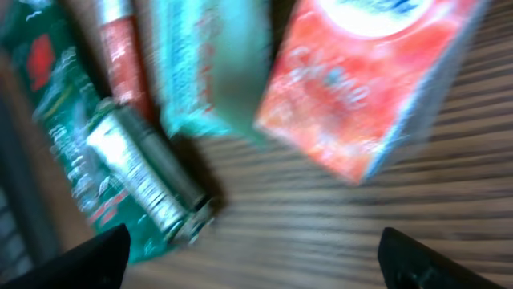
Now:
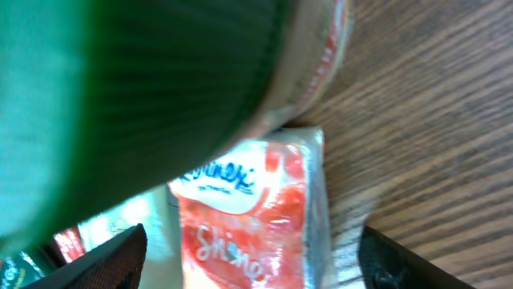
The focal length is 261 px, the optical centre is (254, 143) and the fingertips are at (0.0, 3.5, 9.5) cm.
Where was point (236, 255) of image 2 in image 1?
[338, 80]
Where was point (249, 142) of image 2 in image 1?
out of view
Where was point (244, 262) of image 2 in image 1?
[346, 86]
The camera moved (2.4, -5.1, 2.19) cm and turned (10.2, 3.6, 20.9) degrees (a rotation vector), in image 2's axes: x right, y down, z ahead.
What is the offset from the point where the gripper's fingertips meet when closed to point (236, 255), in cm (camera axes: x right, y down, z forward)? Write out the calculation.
Match in image 1: (338, 80)
Lens distortion: small
With the camera's turn undone = (338, 80) rotated by (-10.2, -3.6, -20.9) degrees = (300, 106)
Parallax in y = 106 − 255 = -149 px
Pixels from centre = 106 − 143 = -37 px
Depth = (focal length × move down − pixels from centre × move ahead) / parallax = (261 × (-5.1) − (-37) × 2.19) / (-149) = (-1331.1 − (-81.03)) / (-149) = -1250.07 / (-149) = 8.4 cm
Right of the camera = (x − centre x) × depth / focal length = (236 − 254) × 8.4 / 261 = -0.6 cm
Down from the camera = (y − centre y) × depth / focal length = (255 − 143) × 8.4 / 261 = 3.6 cm
From the fingertips = (right, down, depth) − fingertips = (-0.6, 3.6, 8.4) − (0.0, 3.5, 9.5) = (-0.6, 0.1, -1.1) cm
Between the fingers? yes
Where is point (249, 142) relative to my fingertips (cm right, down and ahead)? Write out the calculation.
Match in image 1: out of view, so can't triangulate
Depth ≈ 8.0 cm
Right of the camera = (x − centre x) × depth / focal length = (249 − 254) × 8.0 / 261 = -0.2 cm
Down from the camera = (y − centre y) × depth / focal length = (142 − 143) × 8.0 / 261 = 0.0 cm
From the fingertips = (right, down, depth) − fingertips = (-0.2, 0.0, 8.0) − (0.0, 3.5, 9.5) = (-0.2, -3.5, -1.5) cm
Between the fingers? no
